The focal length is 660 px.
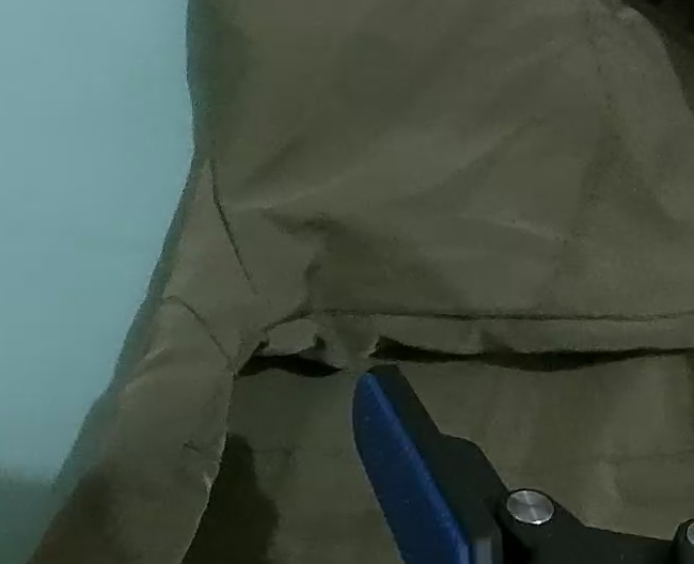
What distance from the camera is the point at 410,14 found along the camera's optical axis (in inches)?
8.37

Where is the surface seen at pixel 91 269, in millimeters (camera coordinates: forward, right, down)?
(177, -72, -3)

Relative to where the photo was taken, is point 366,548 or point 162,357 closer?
point 162,357

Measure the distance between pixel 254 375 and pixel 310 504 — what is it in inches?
1.51

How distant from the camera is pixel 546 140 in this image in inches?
8.77

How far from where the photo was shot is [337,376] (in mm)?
186

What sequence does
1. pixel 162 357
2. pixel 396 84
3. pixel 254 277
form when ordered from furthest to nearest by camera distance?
pixel 396 84 > pixel 254 277 > pixel 162 357

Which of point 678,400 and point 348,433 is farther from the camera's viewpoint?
point 678,400

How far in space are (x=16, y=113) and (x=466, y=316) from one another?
0.502ft

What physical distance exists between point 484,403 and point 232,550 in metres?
0.087

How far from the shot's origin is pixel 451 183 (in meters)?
0.206

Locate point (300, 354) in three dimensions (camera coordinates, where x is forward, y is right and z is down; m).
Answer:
(0.174, -0.012, 0.019)

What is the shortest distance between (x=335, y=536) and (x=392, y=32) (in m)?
0.154

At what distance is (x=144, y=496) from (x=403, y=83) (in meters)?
0.145

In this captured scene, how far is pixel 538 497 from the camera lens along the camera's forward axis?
85 mm

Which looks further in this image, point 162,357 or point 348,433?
point 348,433

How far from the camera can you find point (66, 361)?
0.164m

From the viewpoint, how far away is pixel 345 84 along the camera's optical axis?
0.635ft

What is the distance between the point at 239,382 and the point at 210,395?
3.4 centimetres

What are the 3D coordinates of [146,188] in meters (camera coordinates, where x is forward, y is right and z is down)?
(0.195, -0.061, -0.029)

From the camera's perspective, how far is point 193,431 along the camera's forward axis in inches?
5.33

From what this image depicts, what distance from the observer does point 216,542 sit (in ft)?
0.504

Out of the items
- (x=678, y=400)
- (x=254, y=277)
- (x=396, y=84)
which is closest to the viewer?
(x=254, y=277)
